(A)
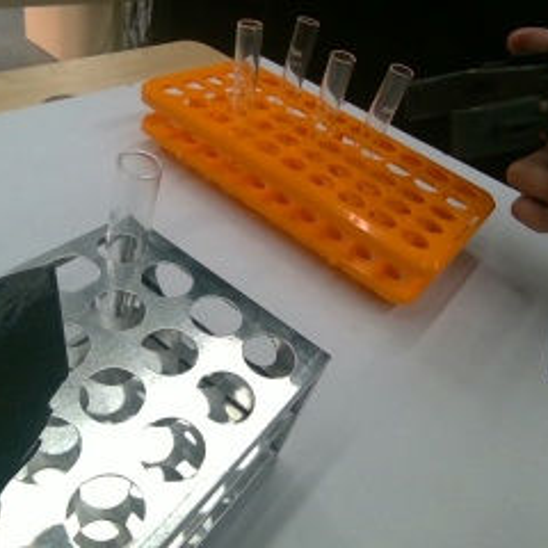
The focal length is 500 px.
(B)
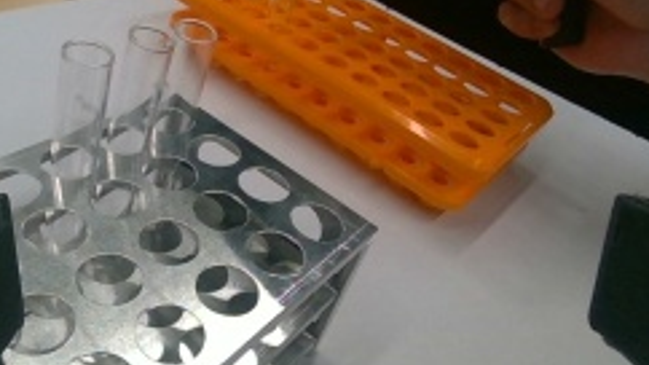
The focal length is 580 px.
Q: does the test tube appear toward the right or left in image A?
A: left
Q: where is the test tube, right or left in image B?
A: left
